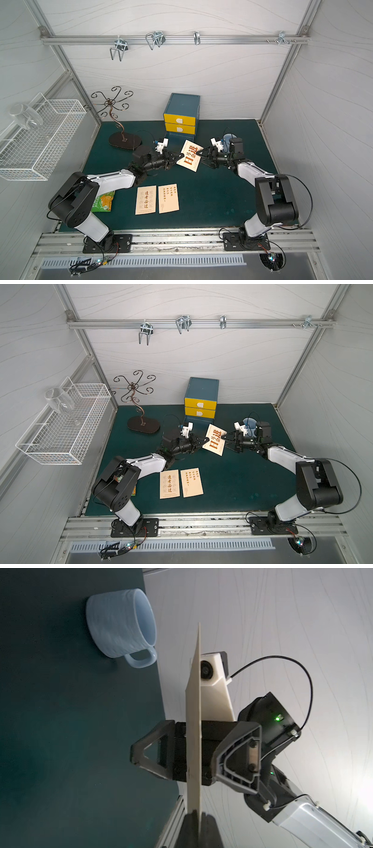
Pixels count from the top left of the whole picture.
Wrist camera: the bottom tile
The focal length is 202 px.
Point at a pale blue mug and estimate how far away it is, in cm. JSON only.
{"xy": [121, 625], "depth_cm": 31.7}
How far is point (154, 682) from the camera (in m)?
0.570
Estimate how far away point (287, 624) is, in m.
0.600
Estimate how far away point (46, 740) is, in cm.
23.5
